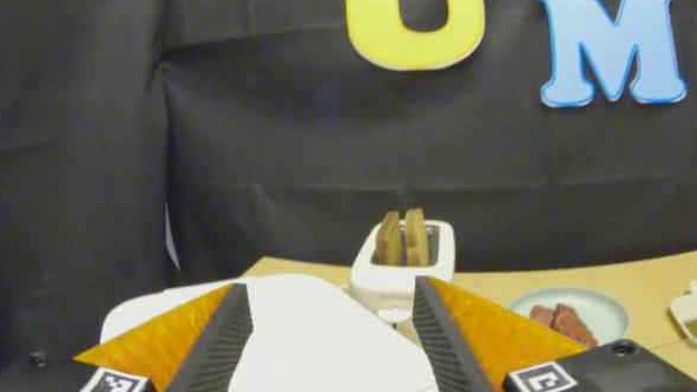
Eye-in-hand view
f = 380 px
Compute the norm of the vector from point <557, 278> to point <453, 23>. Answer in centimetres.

Around 63 cm

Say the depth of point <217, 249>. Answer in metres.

Around 1.03 m

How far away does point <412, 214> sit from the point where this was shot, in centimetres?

Around 54 cm

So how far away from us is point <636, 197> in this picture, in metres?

Around 0.63 m

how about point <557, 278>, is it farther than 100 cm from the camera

No

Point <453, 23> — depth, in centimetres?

Around 65 cm

